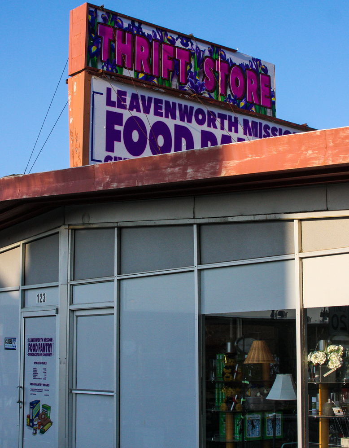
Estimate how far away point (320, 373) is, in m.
5.621
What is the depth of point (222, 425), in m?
6.305
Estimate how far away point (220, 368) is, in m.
6.410
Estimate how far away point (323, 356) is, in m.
5.566
